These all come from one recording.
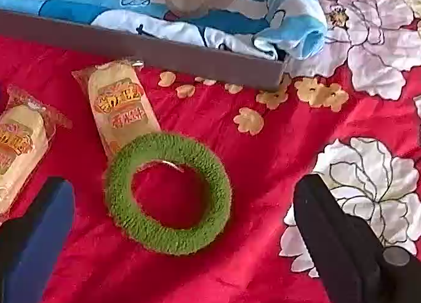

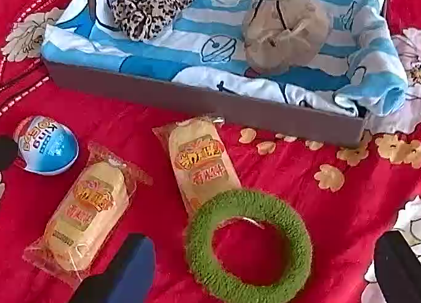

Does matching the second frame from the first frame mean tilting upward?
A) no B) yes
B
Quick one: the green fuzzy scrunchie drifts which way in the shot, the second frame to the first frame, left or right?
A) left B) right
A
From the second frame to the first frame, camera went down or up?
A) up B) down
B
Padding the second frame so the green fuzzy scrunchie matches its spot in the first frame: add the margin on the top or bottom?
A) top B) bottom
B
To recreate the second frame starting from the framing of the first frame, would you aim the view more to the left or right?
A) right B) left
B
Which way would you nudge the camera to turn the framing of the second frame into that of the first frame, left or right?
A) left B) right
B
